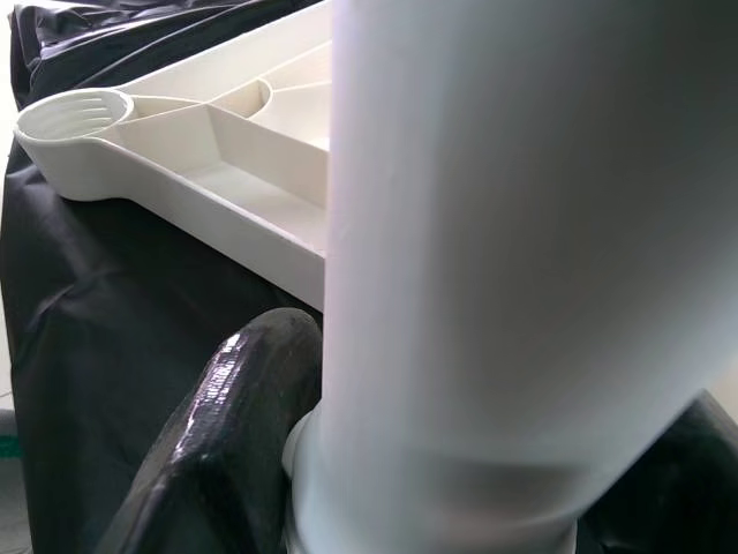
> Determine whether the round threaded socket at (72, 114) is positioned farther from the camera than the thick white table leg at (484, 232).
yes
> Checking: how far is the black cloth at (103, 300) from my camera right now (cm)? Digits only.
17.3
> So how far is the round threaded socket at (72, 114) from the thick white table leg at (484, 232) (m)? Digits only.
0.257
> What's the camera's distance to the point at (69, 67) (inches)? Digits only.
12.4
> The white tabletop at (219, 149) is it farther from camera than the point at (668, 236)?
yes
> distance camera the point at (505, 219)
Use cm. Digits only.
4.5
